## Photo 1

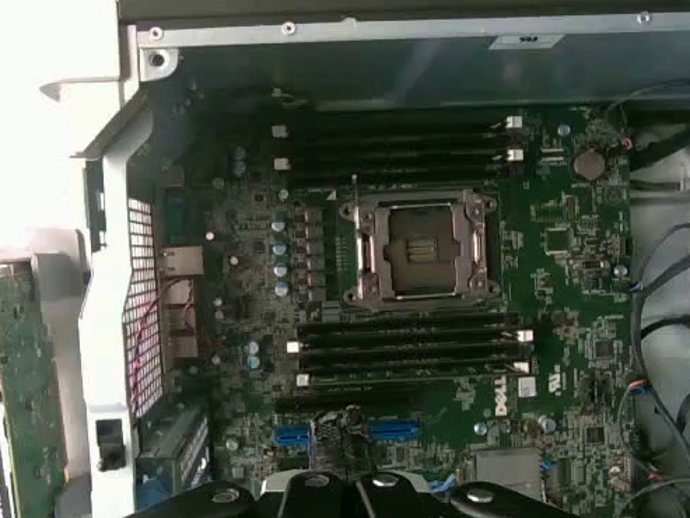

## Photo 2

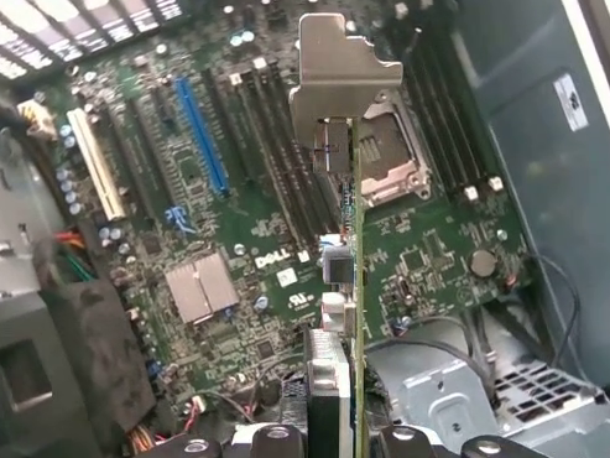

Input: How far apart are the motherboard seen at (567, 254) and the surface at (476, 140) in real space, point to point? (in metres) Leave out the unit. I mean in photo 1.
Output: 0.097
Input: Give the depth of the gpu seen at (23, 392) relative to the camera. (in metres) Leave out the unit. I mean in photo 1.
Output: 0.299
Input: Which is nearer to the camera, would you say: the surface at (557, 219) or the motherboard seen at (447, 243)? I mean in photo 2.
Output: surface at (557, 219)
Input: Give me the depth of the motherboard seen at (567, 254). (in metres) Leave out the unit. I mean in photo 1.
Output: 0.373
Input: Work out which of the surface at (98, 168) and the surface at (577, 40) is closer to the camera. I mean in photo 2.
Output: surface at (577, 40)
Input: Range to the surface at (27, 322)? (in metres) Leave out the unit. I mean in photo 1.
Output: 0.311
